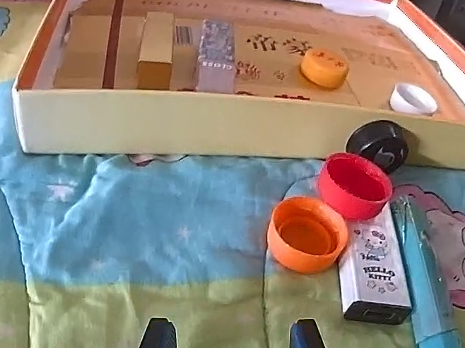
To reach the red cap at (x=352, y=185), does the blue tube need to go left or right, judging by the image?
Left.
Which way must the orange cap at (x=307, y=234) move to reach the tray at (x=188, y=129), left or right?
Left.
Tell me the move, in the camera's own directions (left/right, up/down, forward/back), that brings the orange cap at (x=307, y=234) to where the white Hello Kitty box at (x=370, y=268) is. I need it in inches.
Right by 0.9 inches, down by 0.5 inches, back by 0.5 inches.
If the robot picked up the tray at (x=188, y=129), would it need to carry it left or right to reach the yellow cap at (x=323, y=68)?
Right.
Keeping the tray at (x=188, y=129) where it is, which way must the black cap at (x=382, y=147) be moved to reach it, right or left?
Left.
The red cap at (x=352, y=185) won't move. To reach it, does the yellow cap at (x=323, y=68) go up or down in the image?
Down.
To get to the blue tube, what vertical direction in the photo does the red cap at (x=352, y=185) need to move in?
Down.
